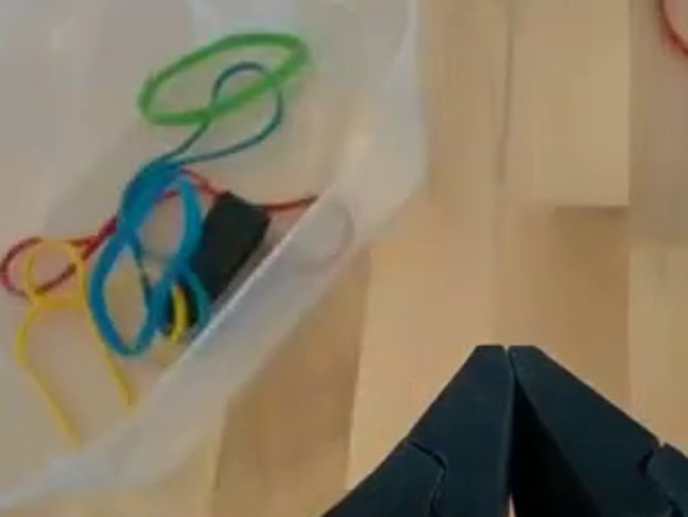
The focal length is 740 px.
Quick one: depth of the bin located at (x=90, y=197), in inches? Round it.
13
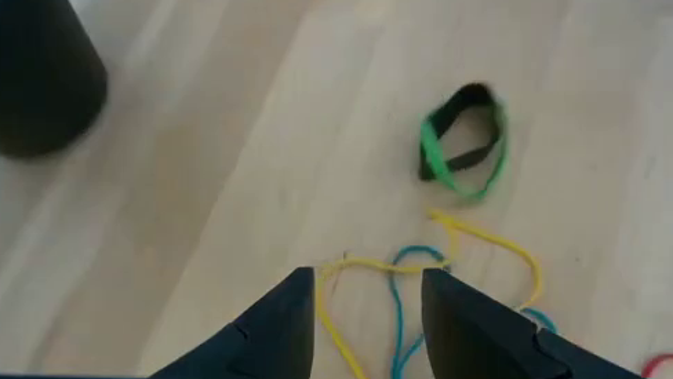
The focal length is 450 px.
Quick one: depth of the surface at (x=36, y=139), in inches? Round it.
9
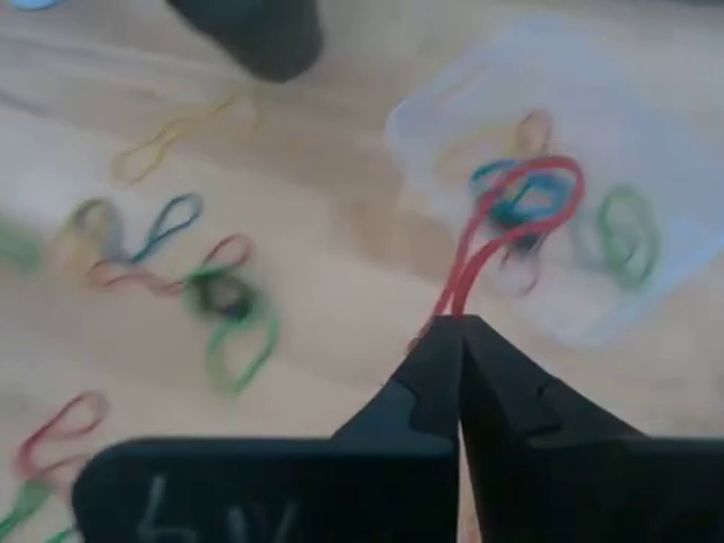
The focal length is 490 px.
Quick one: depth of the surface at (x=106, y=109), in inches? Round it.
19
